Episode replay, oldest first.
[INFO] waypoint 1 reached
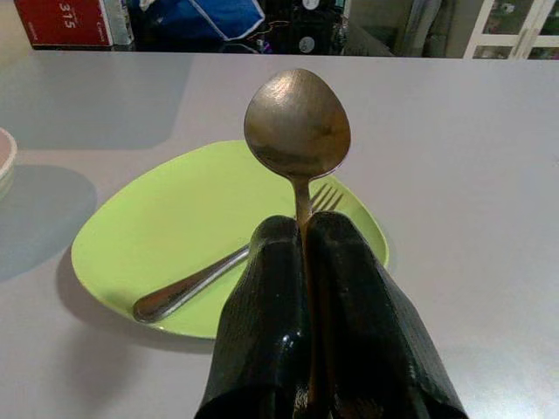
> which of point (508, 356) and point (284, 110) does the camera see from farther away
Point (508, 356).
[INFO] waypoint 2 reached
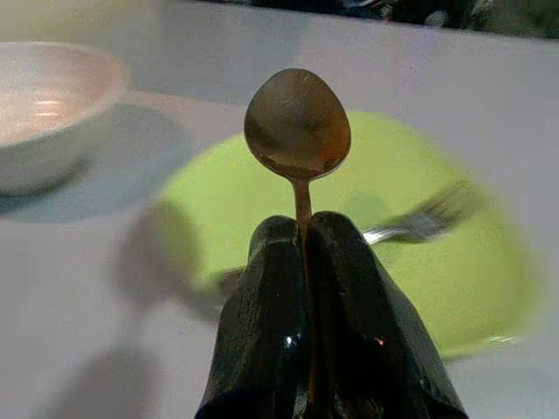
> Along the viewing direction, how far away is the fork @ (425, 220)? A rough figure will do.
Roughly 223 mm.
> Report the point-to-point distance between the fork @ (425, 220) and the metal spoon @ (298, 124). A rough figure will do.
Roughly 133 mm.
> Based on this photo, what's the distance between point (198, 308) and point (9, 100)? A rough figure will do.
Roughly 219 mm.
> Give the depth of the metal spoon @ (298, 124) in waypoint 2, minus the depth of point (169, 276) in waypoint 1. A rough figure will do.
-104 mm.
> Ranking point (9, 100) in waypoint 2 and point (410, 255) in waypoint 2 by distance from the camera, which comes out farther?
Point (9, 100) in waypoint 2.
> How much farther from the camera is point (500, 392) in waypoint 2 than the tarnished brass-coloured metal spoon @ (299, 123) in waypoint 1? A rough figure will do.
24 mm.
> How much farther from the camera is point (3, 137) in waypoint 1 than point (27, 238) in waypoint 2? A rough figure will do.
57 mm.
